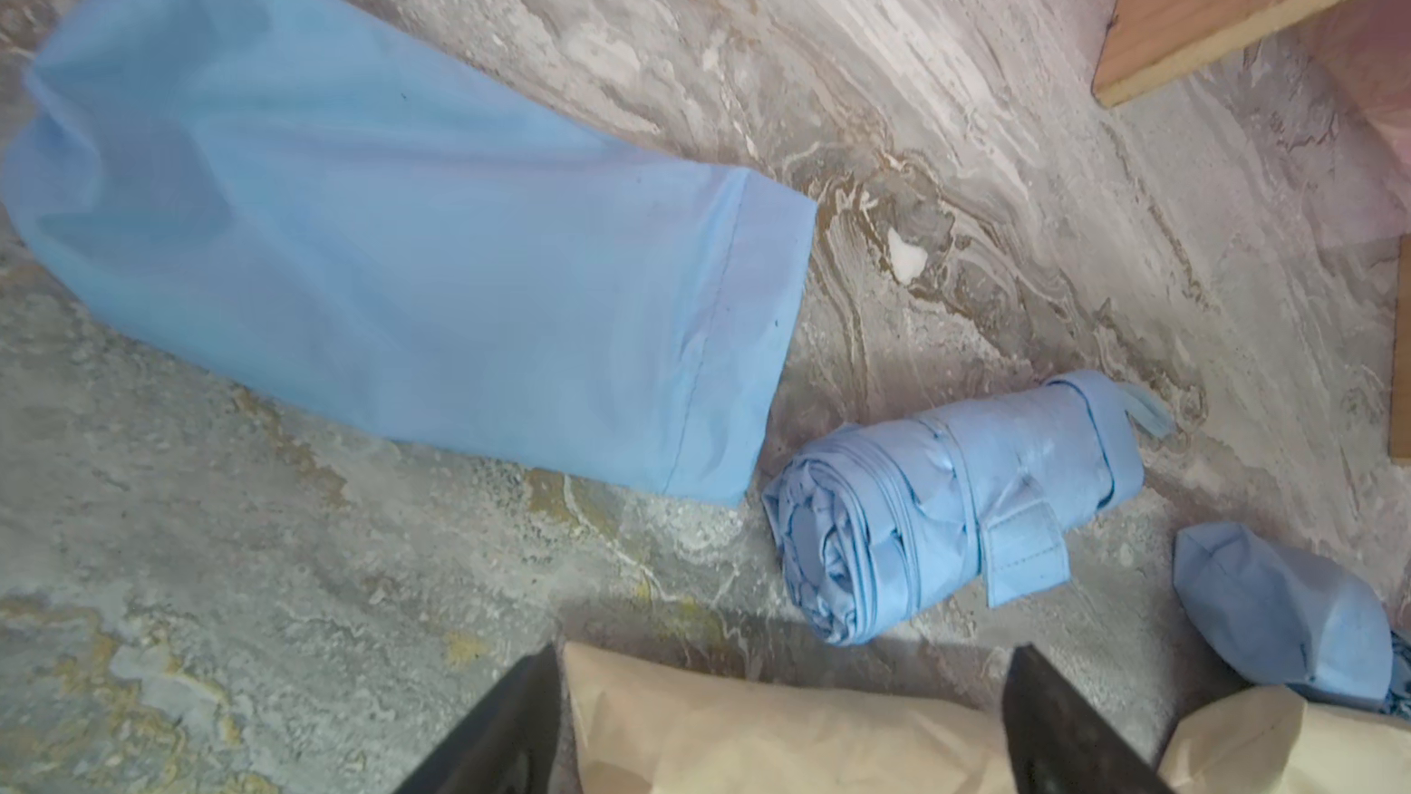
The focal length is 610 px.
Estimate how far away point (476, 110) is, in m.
0.158
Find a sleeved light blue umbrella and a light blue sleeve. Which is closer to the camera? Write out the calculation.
Sleeved light blue umbrella: pixel (918, 504), depth ≈ 17.3 cm
Light blue sleeve: pixel (471, 277), depth ≈ 15.0 cm
Comparison: 15.0 < 17.3
Closer to the camera: light blue sleeve
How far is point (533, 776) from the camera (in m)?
0.088
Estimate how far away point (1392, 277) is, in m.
0.508
